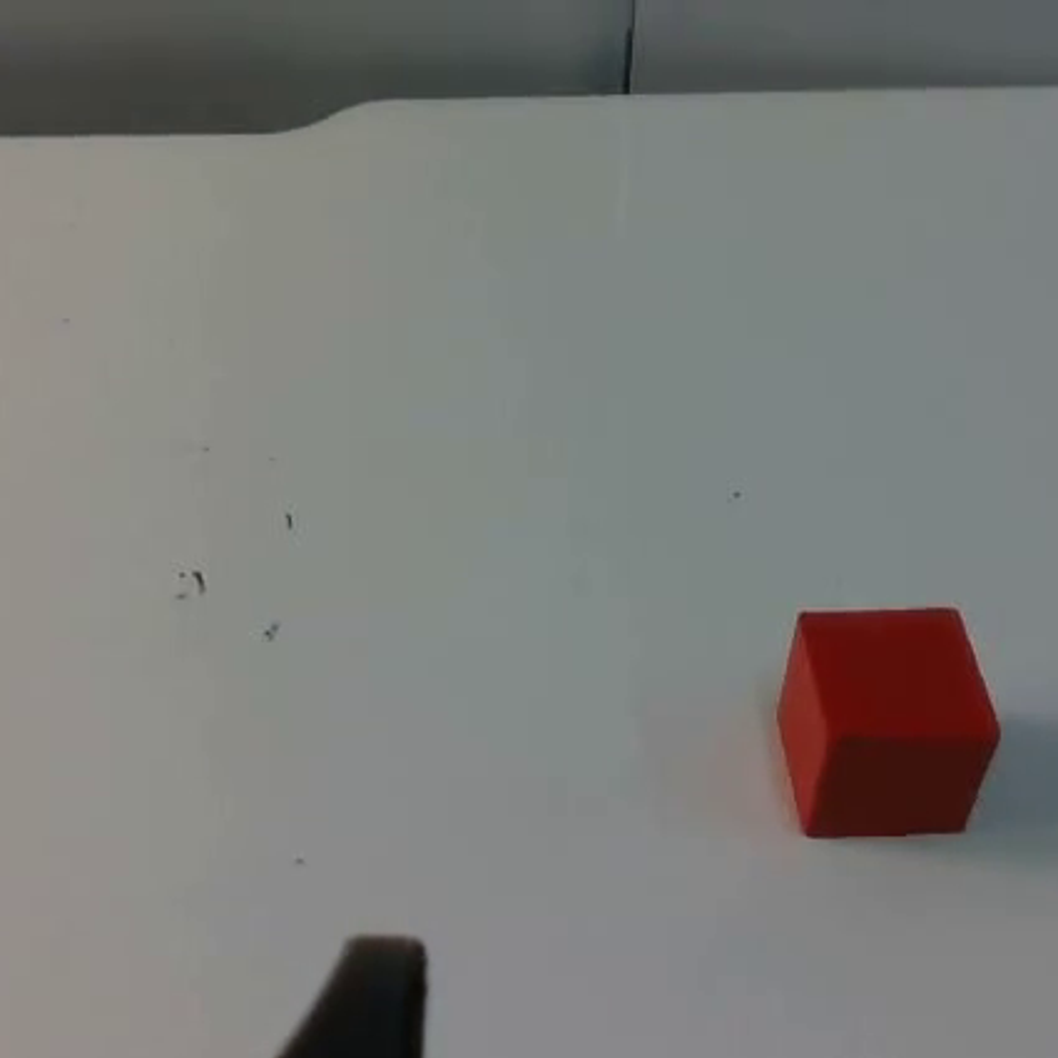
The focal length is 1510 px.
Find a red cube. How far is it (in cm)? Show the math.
Location: (887, 718)
Endpoints: (885, 611), (891, 835)
Size in the image = sqrt((891 - 885)^2 + (835 - 611)^2) = 224 px
True size: about 6.8 cm
Depth = focal length * true size / size in the image = 1510 * 6.8 / 224 = 45.8 cm
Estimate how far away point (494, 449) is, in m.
0.585
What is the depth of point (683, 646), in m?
0.516
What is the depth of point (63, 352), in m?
0.627
